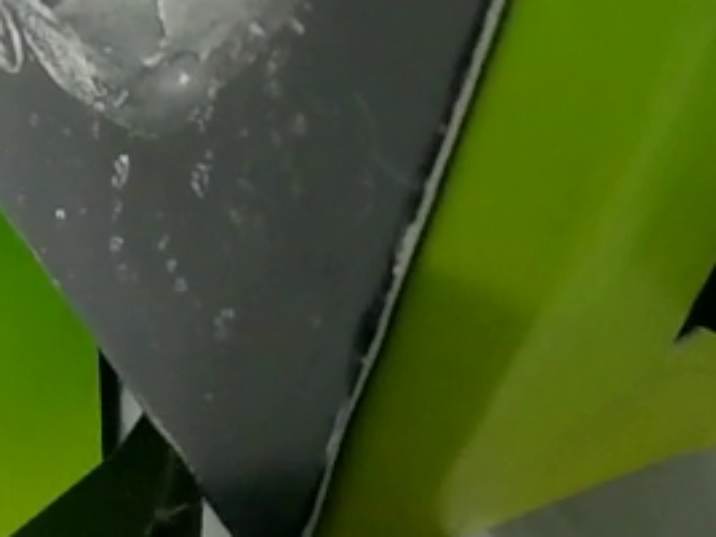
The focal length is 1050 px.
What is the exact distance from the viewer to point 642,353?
0.073m

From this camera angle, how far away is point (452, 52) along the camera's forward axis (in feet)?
0.168

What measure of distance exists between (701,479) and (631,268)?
2.04 inches

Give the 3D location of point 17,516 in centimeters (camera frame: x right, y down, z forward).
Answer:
(-3.0, 2.2, 8.8)

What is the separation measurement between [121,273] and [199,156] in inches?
0.60

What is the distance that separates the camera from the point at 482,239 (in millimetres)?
57

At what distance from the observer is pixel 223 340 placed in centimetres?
7.1

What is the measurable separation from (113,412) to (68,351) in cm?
1.5

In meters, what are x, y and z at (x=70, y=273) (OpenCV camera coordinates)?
(-0.025, 0.000, 0.088)

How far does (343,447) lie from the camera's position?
6.4cm

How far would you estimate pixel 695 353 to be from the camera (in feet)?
0.259

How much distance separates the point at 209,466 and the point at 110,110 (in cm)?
2.8

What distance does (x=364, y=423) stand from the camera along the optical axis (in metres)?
0.063

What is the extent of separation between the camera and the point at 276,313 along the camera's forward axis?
0.215 feet

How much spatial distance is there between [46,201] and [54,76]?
0.038ft

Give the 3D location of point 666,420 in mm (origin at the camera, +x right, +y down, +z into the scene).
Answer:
(24, 12, 86)

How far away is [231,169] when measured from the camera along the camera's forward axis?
6.7cm

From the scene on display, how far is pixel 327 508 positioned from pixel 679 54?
3.4 cm
